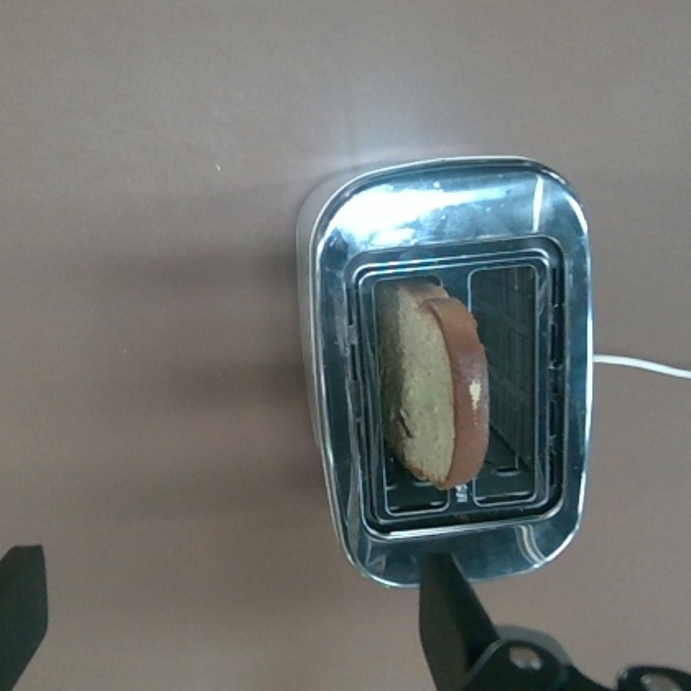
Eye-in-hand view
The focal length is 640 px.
forward gap from the jaw tips along the approach axis to the bread at [430, 382]: 16.5 cm
gripper-frame vertical shift to the bread at [430, 382]: up by 1.5 cm
the bread at [430, 382] side-to-side offset from the jaws: right by 8.8 cm
